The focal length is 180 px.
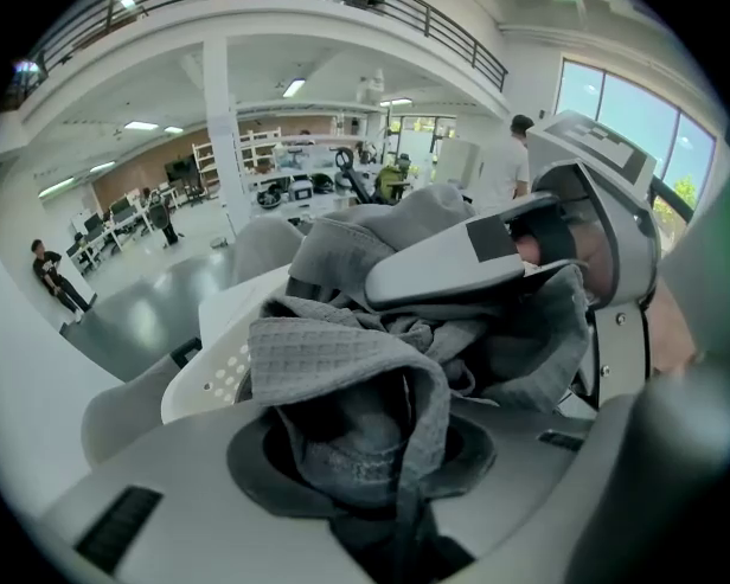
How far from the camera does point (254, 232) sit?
696 mm

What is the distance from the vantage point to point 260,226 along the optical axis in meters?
0.711

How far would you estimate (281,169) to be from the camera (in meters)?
1.830

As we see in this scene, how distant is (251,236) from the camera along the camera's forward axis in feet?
2.263

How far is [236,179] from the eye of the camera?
5.095 feet

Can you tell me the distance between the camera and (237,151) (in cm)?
141.6
